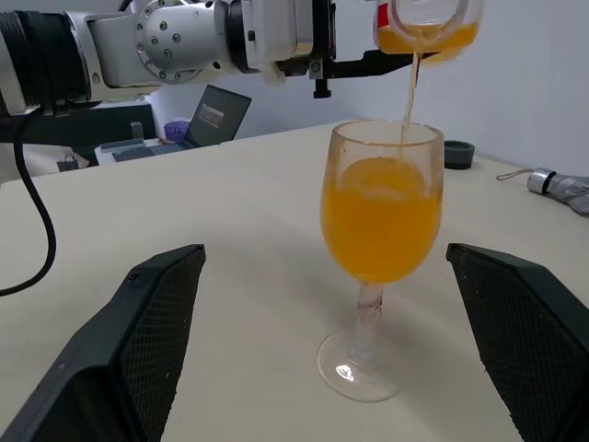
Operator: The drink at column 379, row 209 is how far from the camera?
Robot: ~19.2 cm
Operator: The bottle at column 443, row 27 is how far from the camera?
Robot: ~18.6 cm
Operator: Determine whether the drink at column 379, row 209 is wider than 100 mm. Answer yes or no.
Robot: No
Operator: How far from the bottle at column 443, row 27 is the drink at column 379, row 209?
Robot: ~10.0 cm
